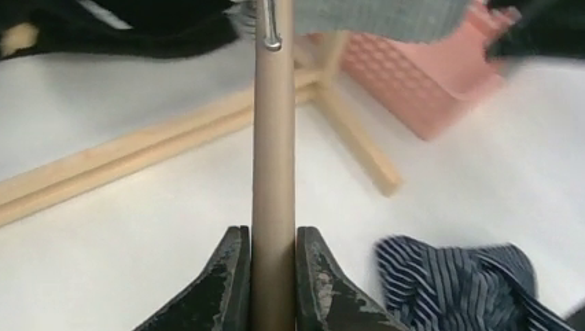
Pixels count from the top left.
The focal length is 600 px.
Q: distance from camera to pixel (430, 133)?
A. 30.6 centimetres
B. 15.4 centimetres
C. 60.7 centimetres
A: C. 60.7 centimetres
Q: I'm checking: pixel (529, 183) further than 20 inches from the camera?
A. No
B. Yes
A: B. Yes
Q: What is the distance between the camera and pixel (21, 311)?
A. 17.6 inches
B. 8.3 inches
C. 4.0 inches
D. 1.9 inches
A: A. 17.6 inches
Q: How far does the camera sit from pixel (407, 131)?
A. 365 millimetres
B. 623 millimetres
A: B. 623 millimetres
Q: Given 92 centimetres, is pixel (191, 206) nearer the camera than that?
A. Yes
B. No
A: A. Yes
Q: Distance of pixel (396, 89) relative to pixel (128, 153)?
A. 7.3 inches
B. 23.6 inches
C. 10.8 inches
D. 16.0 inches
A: C. 10.8 inches
